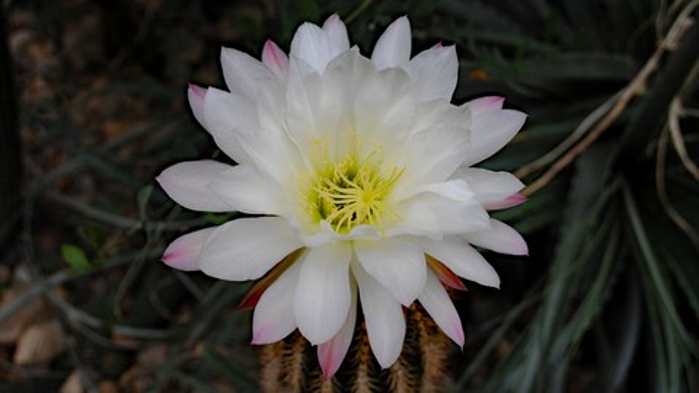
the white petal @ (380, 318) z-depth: 46.6 centimetres
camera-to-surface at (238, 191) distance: 45.1 centimetres
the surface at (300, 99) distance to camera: 46.9 centimetres
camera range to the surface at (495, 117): 48.2 centimetres
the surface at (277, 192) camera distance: 46.5 centimetres
